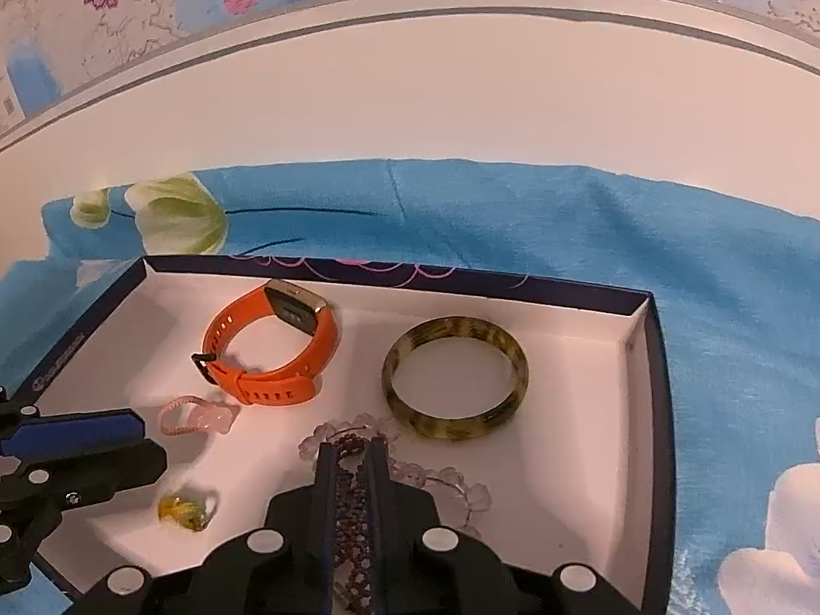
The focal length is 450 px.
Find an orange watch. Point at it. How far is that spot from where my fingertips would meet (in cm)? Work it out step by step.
Where the fingertips would meet: at (350, 468), depth: about 12.9 cm
Orange watch: at (292, 382), depth: about 18.7 cm
Ahead = object depth - fingertip depth = 18.7 - 12.9 = 5.8 cm
Right of the fingertips: about -2.4 cm
Down from the fingertips: about -2.1 cm
Straight-line distance = sqrt(ahead^2 + right^2 + down^2) = sqrt(5.8^2 + (-2.4)^2 + (-2.1)^2) = 6.6 cm
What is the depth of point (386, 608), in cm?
6.7
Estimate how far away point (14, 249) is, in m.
0.63
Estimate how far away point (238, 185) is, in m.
0.31
